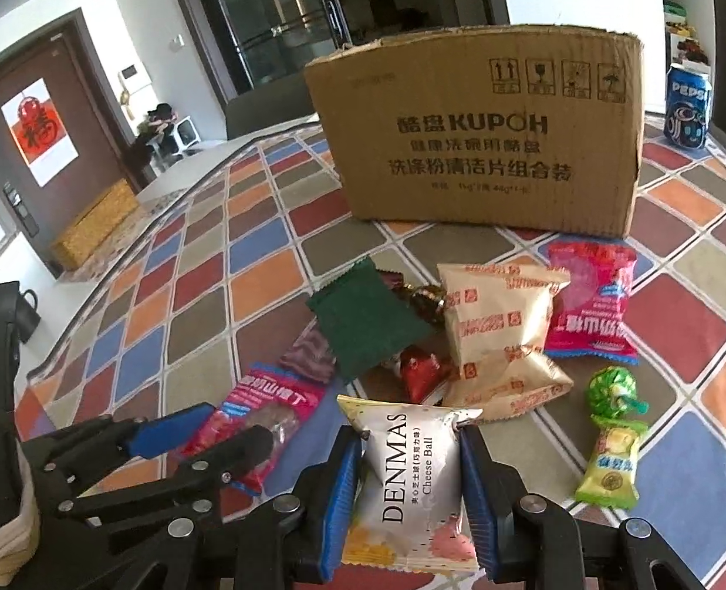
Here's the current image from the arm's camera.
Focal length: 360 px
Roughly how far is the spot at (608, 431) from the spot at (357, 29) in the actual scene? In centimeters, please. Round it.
398 centimeters
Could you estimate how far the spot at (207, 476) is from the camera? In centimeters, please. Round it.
12 centimeters
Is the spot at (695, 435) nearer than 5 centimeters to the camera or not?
nope
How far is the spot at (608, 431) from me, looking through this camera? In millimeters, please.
120 millimeters
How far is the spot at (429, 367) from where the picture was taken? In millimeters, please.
176 millimeters
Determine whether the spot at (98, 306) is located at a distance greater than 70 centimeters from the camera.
nope
